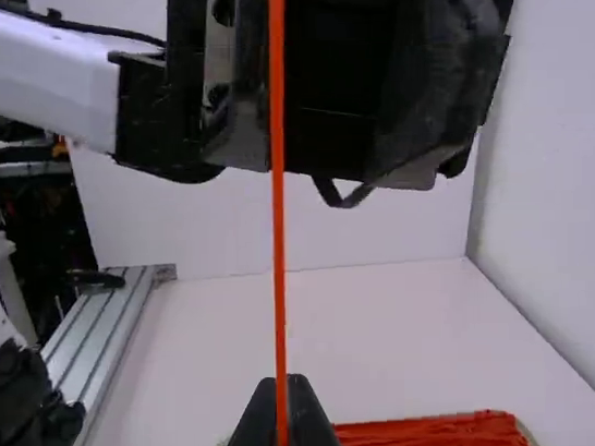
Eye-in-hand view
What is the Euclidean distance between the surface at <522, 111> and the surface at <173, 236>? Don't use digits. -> Six hundred seventy-two millimetres
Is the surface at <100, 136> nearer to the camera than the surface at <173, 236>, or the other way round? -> The surface at <100, 136>
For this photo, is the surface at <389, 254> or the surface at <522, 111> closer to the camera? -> The surface at <522, 111>
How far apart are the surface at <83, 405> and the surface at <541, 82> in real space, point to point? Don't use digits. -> Eight hundred thirteen millimetres
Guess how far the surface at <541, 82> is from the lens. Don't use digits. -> Six hundred ninety-five millimetres
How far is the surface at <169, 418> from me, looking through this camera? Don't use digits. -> Five hundred forty-two millimetres
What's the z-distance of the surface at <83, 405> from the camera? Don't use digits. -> Five hundred eight millimetres
